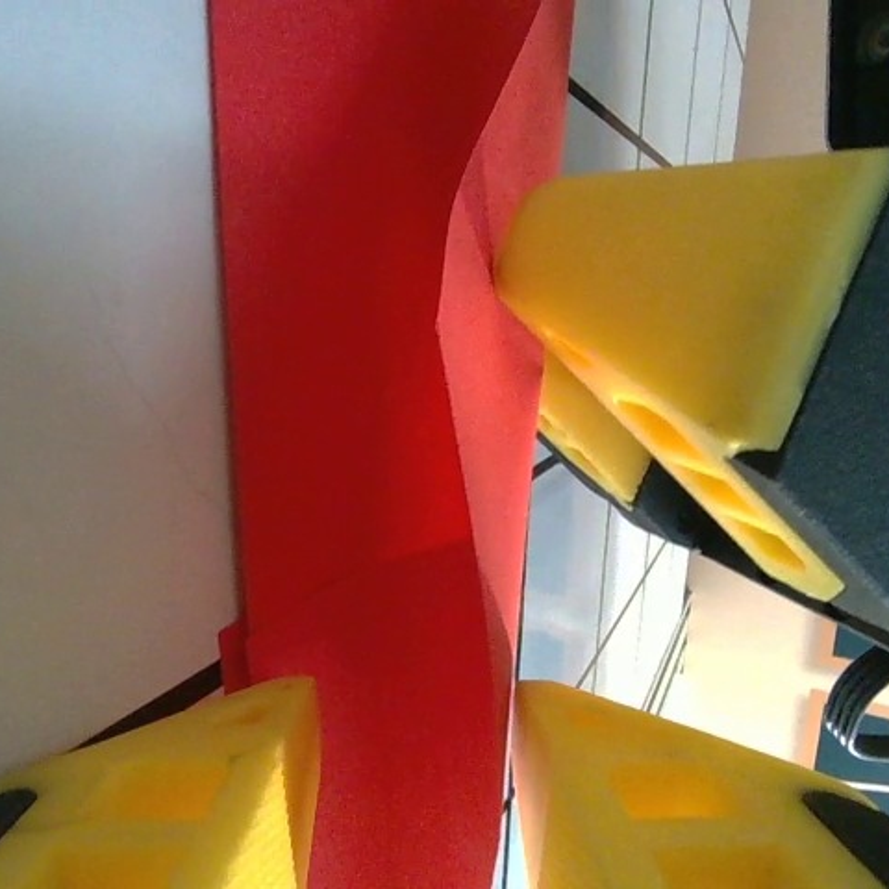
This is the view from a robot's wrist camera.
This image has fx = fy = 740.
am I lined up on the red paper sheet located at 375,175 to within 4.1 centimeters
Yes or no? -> no
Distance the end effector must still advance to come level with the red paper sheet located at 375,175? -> 4.0 centimeters
